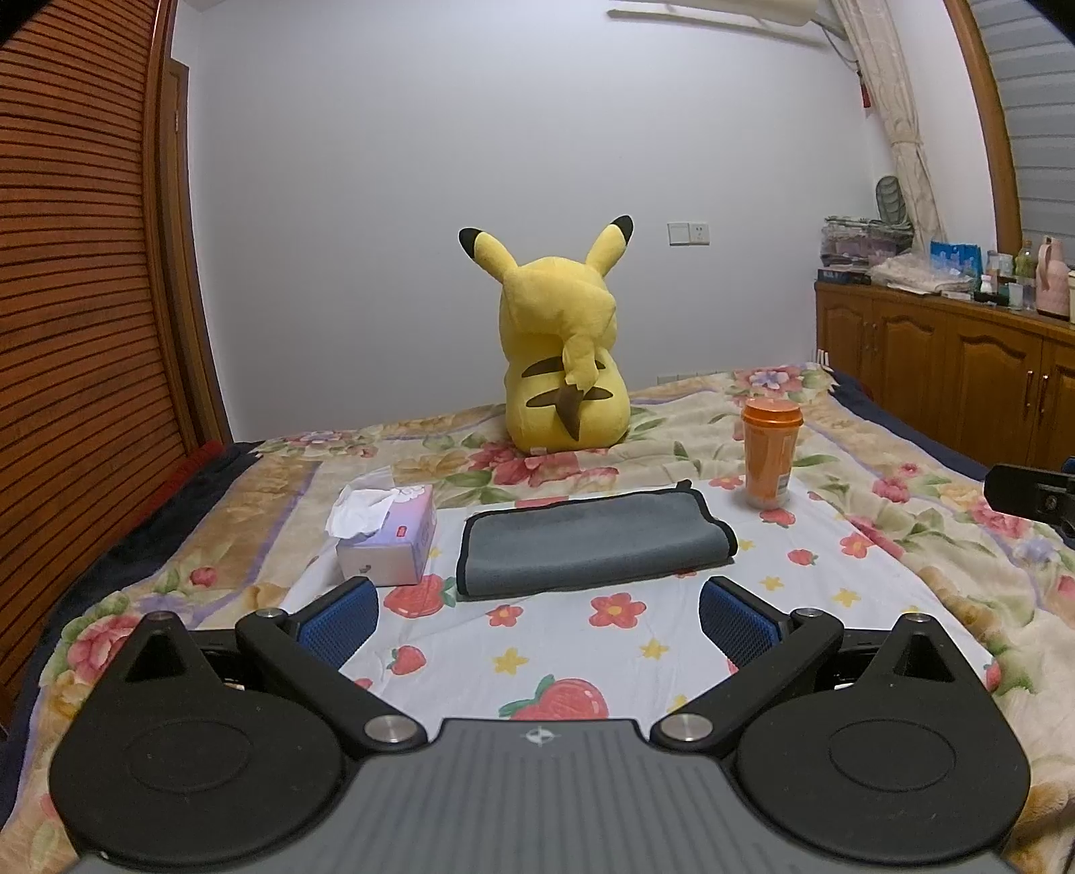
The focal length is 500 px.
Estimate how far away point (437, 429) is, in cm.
112.8
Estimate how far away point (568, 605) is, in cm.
48.1
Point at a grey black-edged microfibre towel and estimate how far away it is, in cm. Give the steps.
Position in the image: (594, 540)
Edges: (457, 562), (722, 521)
Span in the image = √((722 - 457)² + (562 - 521)²) = 268 px
Real span ≈ 30.9 cm
Depth = focal length × real span / span in the image = 500 × 30.9 / 268 = 57.6 cm
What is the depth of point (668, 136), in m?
1.602
